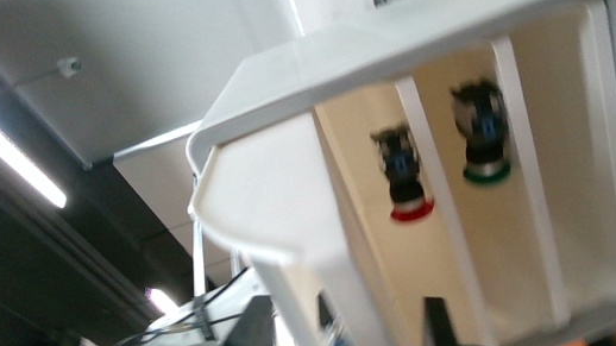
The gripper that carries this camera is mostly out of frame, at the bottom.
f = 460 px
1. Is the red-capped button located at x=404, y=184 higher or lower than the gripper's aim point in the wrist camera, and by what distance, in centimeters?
up 2.4 cm
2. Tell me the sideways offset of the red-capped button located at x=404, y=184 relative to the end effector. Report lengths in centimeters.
right 3.5 cm
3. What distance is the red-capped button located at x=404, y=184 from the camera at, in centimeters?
38.4 cm
